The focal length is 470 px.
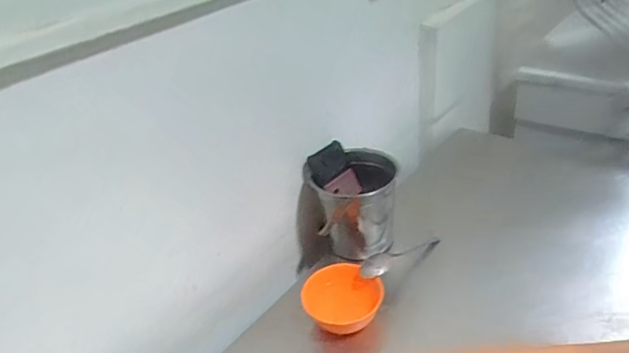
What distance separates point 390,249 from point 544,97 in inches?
24.97

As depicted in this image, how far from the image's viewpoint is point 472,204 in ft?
2.609

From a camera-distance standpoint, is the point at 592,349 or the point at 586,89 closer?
the point at 592,349

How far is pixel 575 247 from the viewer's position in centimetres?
70.7

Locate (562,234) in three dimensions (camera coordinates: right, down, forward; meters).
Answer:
(0.380, 0.090, 0.724)

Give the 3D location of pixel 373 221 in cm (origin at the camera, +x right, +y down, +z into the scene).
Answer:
(9.6, 7.2, 76.5)

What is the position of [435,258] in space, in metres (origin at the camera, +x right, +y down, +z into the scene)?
(0.182, 0.124, 0.708)

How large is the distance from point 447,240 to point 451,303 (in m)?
0.122

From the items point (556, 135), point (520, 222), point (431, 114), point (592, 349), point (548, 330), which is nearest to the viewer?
point (592, 349)

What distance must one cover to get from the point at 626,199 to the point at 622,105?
280 millimetres

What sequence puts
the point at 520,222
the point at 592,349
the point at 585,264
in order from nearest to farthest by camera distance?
the point at 592,349 → the point at 585,264 → the point at 520,222

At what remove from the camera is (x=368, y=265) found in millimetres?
655

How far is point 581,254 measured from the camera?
0.700m

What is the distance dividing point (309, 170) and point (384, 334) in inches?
10.52

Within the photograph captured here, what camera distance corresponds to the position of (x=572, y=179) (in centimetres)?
84.2

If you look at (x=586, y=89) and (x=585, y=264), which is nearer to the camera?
(x=585, y=264)

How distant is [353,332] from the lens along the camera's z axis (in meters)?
0.609

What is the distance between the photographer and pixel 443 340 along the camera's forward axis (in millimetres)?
619

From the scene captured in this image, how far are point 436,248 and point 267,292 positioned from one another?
29.1 cm

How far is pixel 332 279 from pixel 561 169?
20.17 inches

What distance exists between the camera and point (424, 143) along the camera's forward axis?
1.244m

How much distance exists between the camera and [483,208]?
0.792m

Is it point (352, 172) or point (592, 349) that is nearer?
point (592, 349)
